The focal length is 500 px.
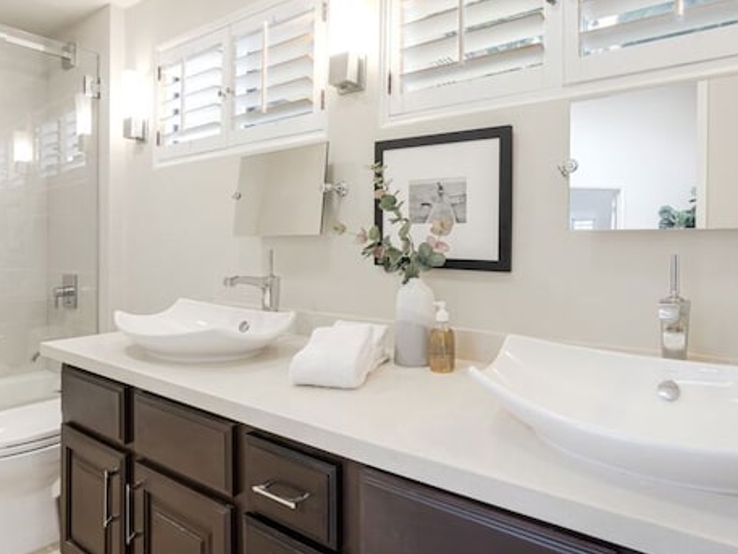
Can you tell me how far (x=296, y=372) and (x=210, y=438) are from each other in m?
0.23

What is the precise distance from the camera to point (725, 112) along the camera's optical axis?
3.27ft

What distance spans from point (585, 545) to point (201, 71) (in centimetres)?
232

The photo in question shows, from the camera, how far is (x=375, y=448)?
874mm

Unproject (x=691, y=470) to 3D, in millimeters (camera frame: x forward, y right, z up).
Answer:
(624, 416, -249)

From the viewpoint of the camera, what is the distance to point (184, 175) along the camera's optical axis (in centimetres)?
238

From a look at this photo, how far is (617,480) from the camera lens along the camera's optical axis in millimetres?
701

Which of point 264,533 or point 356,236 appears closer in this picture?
point 264,533

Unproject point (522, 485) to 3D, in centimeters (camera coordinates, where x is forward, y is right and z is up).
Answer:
(71, 22, -29)

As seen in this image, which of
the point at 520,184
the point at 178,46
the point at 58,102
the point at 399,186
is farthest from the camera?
the point at 58,102

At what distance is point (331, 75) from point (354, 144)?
238 millimetres

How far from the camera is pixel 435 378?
1.27 metres

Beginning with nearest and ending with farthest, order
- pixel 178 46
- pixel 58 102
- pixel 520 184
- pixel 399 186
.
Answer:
1. pixel 520 184
2. pixel 399 186
3. pixel 178 46
4. pixel 58 102

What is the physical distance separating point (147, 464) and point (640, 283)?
1337mm

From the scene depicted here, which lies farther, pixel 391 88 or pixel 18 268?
pixel 18 268

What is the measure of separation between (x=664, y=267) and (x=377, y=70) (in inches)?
42.5

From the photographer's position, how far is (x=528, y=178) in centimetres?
133

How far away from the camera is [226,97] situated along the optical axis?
2.18 meters

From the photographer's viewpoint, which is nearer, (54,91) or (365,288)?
(365,288)

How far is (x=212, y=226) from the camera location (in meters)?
2.24

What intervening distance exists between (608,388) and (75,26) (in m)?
3.31

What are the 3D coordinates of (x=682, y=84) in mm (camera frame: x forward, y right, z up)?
(1047, 703, 431)

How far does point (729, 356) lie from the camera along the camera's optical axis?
104 centimetres
